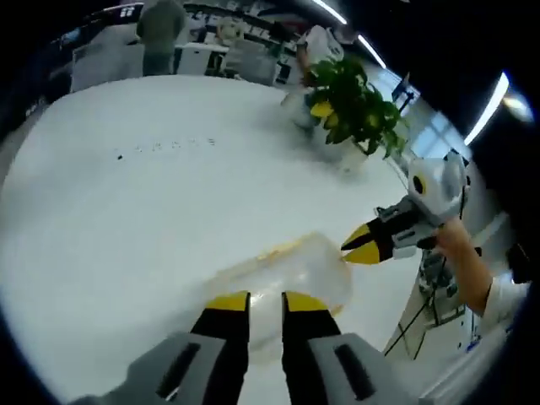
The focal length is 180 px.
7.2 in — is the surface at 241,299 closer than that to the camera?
Yep.

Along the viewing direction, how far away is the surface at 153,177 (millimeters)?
266 mm.

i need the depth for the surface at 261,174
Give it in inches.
15.0 in.

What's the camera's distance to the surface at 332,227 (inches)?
14.9 in.

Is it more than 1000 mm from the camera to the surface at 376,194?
Nope.

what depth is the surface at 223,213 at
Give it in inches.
11.3 in.

